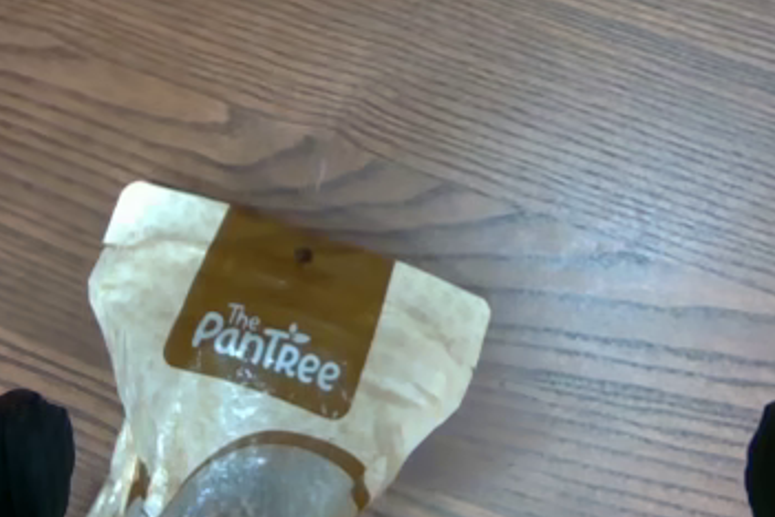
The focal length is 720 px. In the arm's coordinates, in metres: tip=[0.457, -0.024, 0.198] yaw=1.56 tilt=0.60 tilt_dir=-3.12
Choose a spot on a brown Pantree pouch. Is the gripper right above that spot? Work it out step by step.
Brown Pantree pouch: at (294, 345)
Spot straight below the gripper: (411, 339)
Gap right in the image: about -0.040 m
Gap up in the image: about -0.001 m
Image right, in the arm's axes = (cos(yaw), sin(yaw)) = (cos(1.56), sin(1.56)) = (0.011, 1.000)
Image up, in the arm's axes = (-sin(yaw), cos(yaw)) = (-1.000, 0.011)
Move = gap right * image right + gap up * image up = -0.040 * (0.011, 1.000) + (-0.001) * (-1.000, 0.011) = (0.001, -0.040) m
Target = tip + move = (0.457, -0.024) + (0.001, -0.040) = (0.458, -0.064) m
Length of the move = sqrt(0.001^2 + (-0.040)^2) = 0.040 m
Lined up (within 0.02 m)? 0.040 >= 0.02, so no
